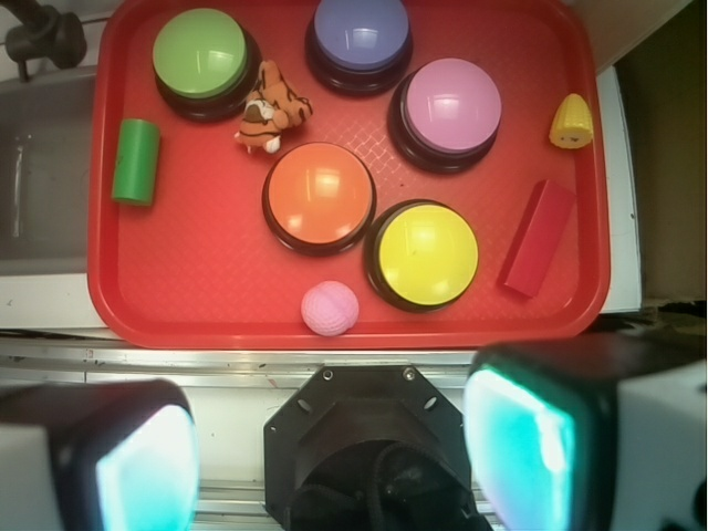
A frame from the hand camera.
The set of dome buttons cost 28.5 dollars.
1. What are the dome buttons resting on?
They are resting on a red tray with rounded corners.
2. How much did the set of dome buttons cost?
28.5 dollars
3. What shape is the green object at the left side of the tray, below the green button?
It is a cylinder.
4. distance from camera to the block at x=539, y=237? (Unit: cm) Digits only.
28.3
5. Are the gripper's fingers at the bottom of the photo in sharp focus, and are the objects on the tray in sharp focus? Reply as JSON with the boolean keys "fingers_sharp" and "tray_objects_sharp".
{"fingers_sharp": false, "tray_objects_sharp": true}
